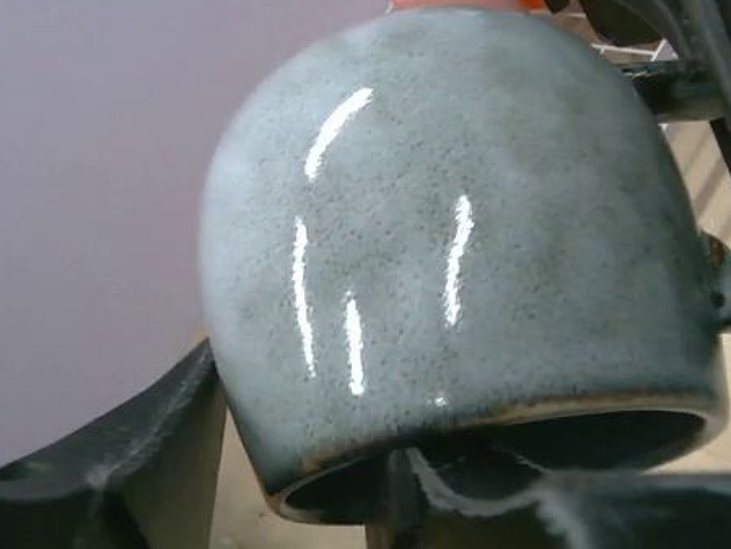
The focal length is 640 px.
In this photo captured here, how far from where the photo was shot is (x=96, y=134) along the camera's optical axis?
0.61 metres

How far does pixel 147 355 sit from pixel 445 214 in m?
0.69

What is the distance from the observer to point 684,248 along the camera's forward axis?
100 millimetres

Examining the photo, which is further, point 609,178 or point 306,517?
point 306,517

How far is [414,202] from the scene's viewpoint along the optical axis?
0.09 meters

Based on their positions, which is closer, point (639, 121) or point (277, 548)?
point (639, 121)

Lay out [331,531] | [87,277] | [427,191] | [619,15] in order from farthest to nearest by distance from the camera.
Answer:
[87,277] → [331,531] → [619,15] → [427,191]

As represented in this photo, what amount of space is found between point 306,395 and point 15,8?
1.933 ft

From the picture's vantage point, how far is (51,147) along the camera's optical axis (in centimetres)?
58.5

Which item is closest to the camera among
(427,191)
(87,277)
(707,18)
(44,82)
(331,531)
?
(427,191)

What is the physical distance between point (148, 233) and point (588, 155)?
25.26 inches

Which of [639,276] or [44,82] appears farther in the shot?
[44,82]

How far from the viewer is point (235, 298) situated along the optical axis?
3.94 inches

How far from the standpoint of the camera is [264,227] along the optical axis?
0.319ft

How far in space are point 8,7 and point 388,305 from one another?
1.942 feet

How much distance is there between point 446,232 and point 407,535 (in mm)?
39

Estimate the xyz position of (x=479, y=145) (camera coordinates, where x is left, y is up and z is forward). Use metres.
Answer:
(-0.016, 0.018, 0.091)

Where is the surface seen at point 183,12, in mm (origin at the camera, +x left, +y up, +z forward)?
(186, 267, 623)

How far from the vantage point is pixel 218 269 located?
0.10m

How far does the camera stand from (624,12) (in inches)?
17.14

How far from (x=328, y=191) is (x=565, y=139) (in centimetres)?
3.6

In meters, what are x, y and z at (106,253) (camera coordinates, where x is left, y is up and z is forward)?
(0.274, 0.022, 0.654)

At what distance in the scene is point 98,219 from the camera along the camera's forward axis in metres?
0.64
